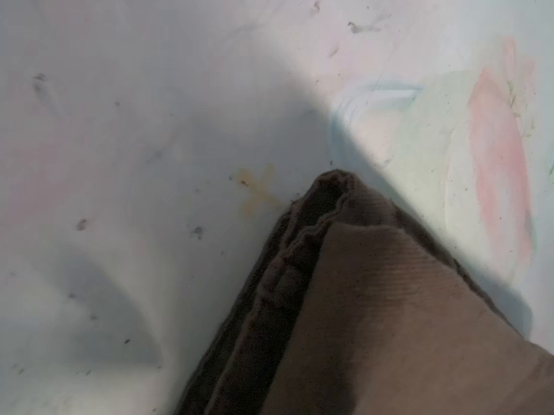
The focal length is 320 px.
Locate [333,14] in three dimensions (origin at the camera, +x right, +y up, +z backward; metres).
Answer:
(0.023, 0.076, -0.149)

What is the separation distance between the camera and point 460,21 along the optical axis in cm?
20.9

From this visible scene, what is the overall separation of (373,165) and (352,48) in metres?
0.052

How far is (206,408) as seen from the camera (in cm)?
10.0

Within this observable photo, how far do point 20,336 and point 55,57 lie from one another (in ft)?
0.244

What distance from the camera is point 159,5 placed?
0.349 feet

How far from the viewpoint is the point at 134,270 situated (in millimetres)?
103

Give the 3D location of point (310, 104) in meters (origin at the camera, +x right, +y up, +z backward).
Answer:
(0.013, 0.040, -0.144)

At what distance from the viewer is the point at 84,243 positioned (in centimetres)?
9.5

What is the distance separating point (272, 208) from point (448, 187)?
0.138 meters

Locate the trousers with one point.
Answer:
[406, 356]

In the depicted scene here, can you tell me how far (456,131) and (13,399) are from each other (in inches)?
9.85

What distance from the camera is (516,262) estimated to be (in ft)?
0.962

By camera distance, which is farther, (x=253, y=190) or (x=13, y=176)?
(x=253, y=190)

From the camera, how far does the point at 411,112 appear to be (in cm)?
18.8

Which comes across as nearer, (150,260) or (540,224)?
(150,260)

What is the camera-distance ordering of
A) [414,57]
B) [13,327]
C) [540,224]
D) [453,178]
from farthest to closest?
1. [540,224]
2. [453,178]
3. [414,57]
4. [13,327]

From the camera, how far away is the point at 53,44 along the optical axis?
0.295 feet
